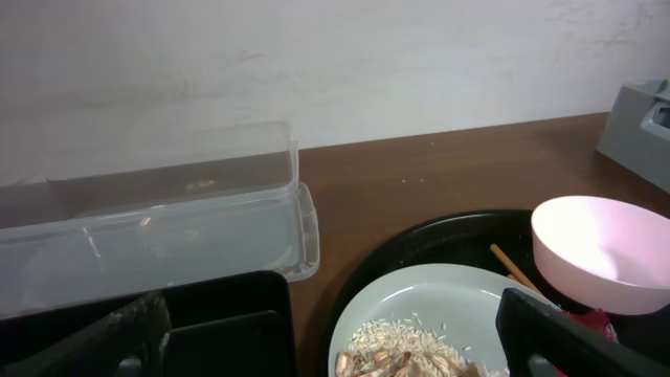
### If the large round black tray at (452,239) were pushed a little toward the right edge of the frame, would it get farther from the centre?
Yes

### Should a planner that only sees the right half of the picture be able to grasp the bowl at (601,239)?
Yes

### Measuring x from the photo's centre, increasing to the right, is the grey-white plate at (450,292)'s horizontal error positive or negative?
Positive

